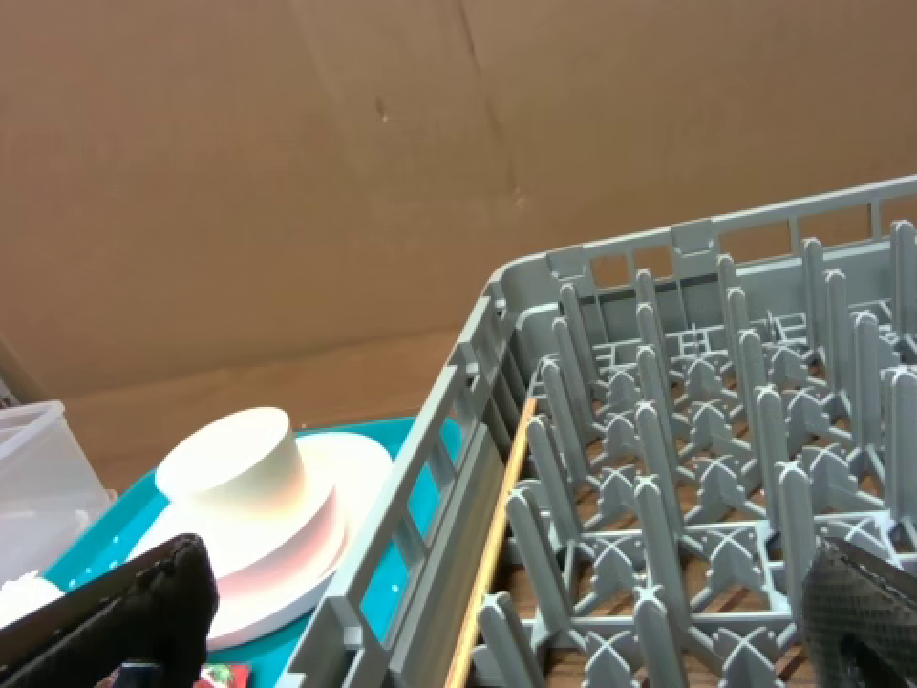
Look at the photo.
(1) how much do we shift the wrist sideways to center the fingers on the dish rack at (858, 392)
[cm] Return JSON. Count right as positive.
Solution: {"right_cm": 18.2}
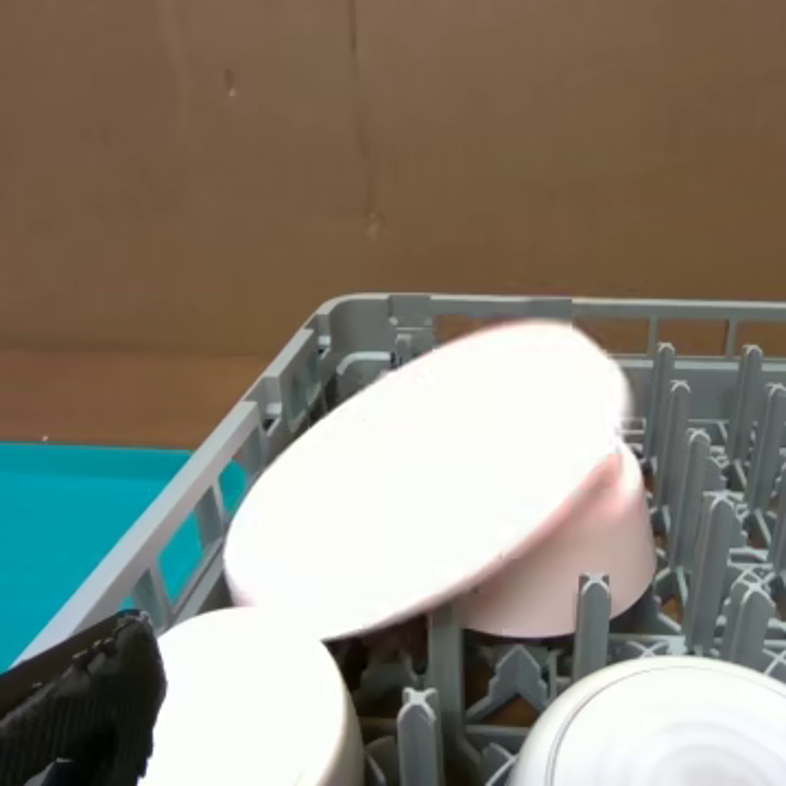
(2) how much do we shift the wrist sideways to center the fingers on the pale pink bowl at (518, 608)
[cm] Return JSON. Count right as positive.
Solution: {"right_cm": 0.7}
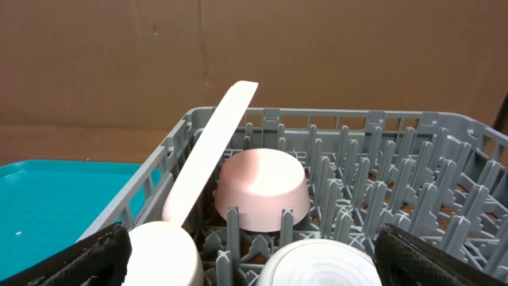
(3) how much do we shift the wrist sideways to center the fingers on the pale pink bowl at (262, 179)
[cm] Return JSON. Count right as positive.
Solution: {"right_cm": 1.0}
